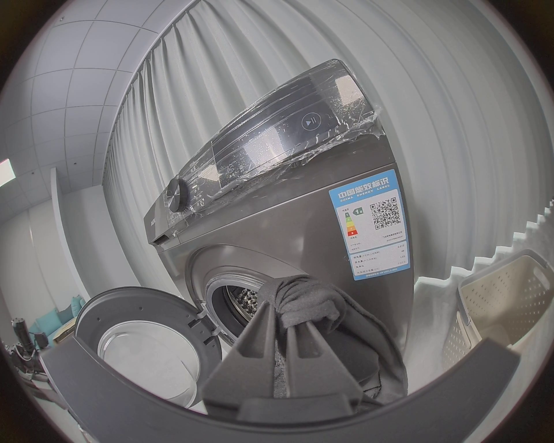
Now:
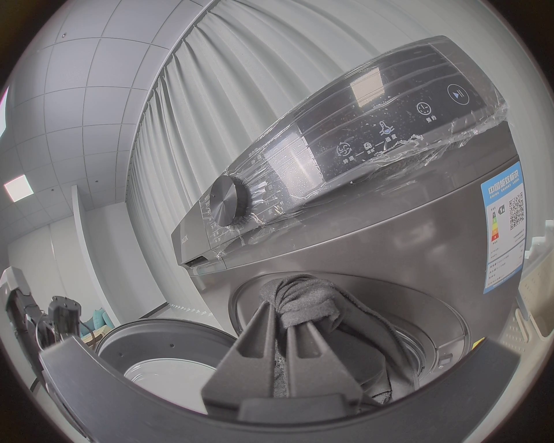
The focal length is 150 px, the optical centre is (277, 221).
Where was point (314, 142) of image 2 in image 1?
[218, 162]
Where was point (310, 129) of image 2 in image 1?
[218, 154]
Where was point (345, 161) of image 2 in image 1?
[230, 176]
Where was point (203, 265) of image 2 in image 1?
[166, 242]
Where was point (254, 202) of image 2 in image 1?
[190, 197]
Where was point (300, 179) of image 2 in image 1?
[211, 185]
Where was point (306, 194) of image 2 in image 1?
[213, 194]
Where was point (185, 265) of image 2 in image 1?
[154, 243]
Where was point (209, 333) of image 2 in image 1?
[170, 298]
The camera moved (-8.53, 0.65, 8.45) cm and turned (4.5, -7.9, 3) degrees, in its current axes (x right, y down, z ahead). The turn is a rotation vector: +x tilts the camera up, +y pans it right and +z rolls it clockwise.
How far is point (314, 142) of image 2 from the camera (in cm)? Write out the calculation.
In image 1: (218, 162)
Lens distortion: too large to triangulate
Depth: about 11.3 cm
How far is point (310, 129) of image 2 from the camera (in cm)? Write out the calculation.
In image 1: (218, 154)
Lens distortion: too large to triangulate
Depth: about 11.4 cm
